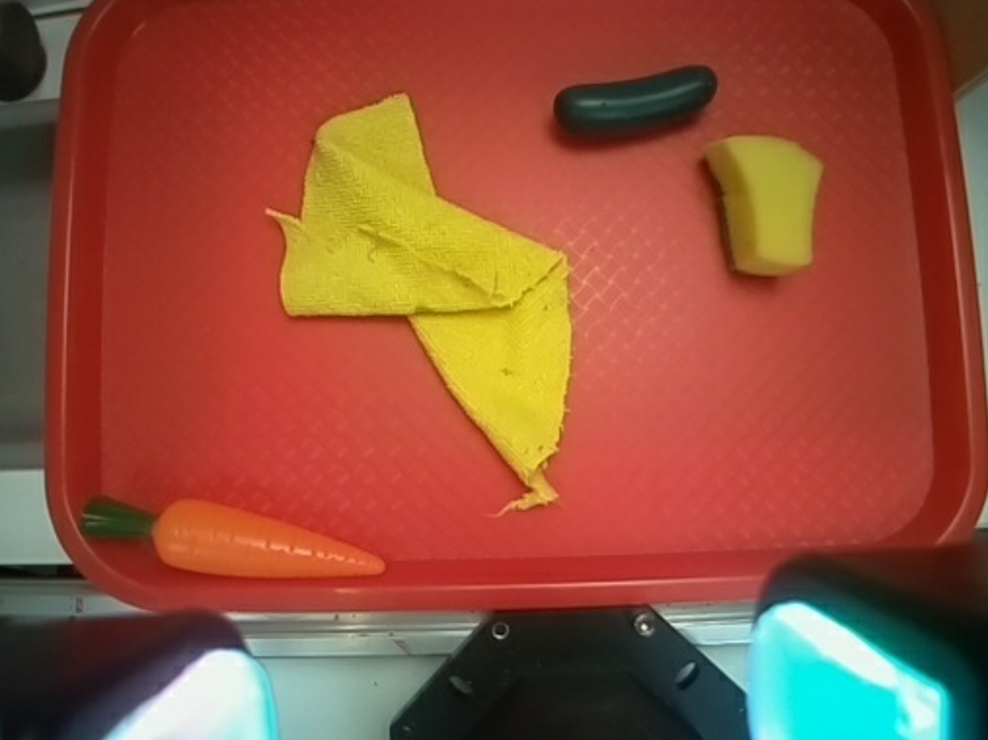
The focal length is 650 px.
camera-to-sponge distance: 257 mm.
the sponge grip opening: 37 mm.
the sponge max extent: 58 mm.
